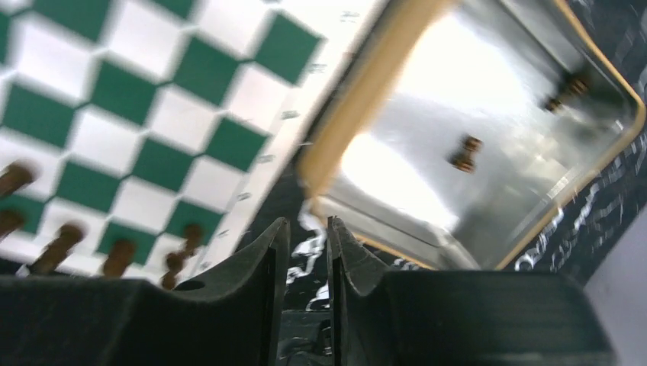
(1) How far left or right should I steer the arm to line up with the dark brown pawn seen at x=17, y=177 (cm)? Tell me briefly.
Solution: Best guess: 18.5 cm left.
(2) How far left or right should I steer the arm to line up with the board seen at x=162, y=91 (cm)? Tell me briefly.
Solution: Best guess: 9.2 cm left.
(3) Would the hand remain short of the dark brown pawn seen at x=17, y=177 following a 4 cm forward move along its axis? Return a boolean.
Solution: True
